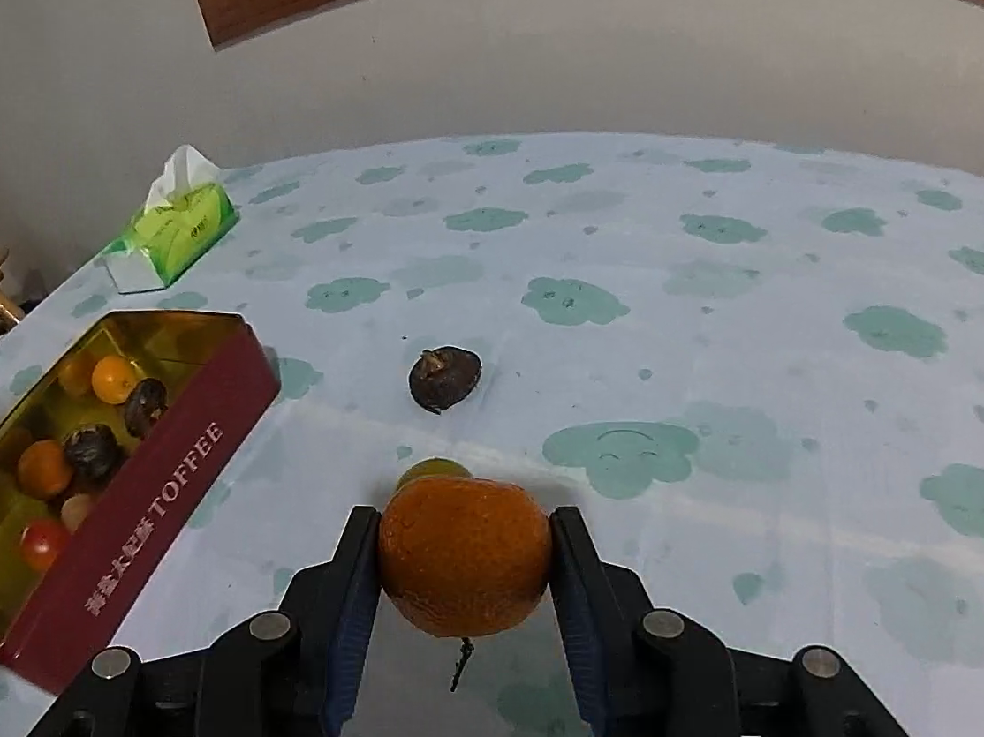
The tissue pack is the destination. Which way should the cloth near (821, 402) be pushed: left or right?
left
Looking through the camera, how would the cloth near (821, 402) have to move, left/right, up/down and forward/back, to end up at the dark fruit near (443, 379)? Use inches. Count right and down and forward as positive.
-7.3, -0.4, 1.6
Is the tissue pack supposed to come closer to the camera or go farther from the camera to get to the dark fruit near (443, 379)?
closer
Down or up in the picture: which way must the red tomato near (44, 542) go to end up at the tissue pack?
up
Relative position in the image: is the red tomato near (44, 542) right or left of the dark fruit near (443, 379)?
left
